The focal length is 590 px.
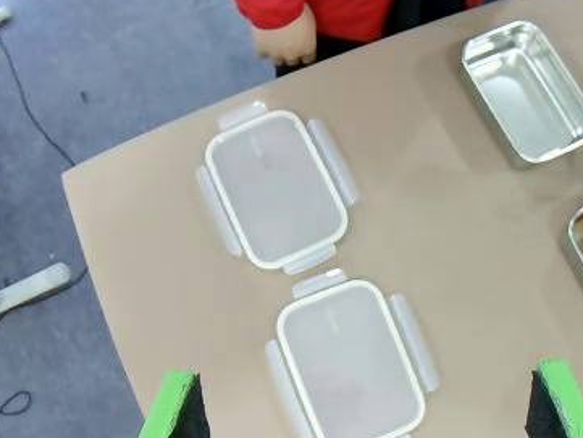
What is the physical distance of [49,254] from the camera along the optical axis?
1670 millimetres

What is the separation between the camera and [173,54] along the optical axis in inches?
70.15

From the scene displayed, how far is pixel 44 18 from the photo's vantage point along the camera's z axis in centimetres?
185.6

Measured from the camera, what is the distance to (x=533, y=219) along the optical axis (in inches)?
27.33

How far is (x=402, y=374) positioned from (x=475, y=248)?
17.8 centimetres

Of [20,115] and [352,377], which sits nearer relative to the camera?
[352,377]

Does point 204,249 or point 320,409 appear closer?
point 320,409

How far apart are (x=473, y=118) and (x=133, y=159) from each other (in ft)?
1.468

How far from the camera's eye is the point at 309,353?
26.30 inches

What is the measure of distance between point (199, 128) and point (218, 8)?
121.2cm

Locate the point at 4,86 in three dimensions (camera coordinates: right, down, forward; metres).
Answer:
(-0.991, -0.443, 1.806)

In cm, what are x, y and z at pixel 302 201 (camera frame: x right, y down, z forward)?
(1.3, -2.2, 71.2)

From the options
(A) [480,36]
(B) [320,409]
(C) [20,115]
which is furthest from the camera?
(C) [20,115]

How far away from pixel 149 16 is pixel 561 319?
5.321 feet

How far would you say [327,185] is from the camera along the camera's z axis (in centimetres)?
71.5

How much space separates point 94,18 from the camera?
72.45 inches

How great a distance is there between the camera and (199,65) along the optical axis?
176.3cm
